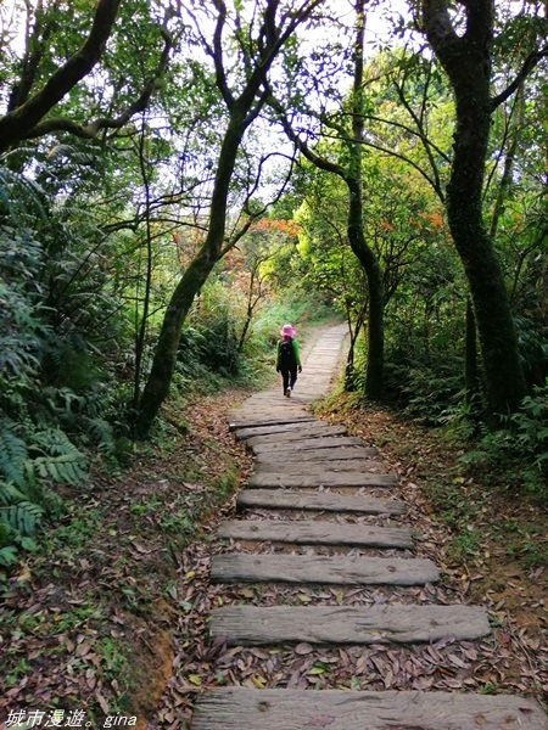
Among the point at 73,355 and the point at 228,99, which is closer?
the point at 73,355

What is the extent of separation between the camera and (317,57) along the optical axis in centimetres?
678

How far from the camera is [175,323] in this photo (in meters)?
5.66

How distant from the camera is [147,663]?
2.84 m

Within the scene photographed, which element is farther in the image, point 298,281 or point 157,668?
point 298,281

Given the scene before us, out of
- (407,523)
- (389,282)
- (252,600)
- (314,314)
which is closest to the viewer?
(252,600)

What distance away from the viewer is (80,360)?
497 cm

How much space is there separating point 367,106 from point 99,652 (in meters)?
7.73

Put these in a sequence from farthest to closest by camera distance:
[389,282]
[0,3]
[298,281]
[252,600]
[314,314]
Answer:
[314,314], [298,281], [389,282], [0,3], [252,600]

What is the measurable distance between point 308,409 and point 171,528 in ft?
18.9

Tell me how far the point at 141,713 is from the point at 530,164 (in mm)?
8132

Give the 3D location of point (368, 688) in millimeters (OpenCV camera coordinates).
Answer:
(551, 1887, 2854)

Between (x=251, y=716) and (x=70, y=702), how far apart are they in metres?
0.93

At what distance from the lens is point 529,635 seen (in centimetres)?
324

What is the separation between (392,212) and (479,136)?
12.0 ft

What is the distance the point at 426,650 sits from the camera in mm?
3121

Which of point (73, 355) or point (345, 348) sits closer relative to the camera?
point (73, 355)

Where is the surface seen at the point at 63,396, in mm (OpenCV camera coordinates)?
(-1950, 288, 4539)

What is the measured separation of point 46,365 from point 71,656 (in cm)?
301

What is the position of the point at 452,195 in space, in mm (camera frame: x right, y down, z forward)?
(1969, -1875, 5395)

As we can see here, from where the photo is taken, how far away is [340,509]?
4.73 m

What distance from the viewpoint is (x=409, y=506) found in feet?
16.0

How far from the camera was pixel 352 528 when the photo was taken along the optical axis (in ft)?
14.3
